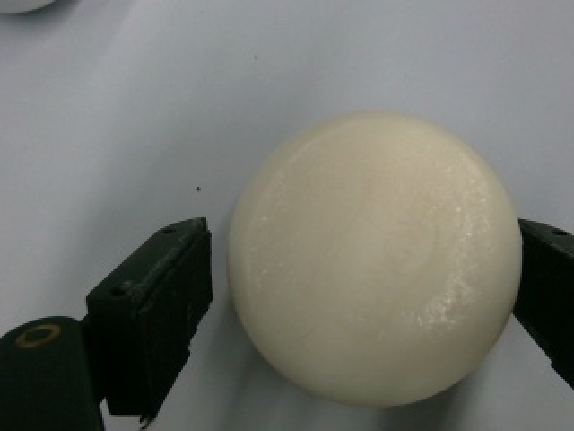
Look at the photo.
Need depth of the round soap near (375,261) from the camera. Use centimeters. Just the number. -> 7.8
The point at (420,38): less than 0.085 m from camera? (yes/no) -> no
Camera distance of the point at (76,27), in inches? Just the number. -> 5.4
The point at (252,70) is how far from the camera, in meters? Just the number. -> 0.129
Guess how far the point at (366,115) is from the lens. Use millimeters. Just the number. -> 86
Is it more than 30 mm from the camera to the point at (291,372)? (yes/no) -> yes
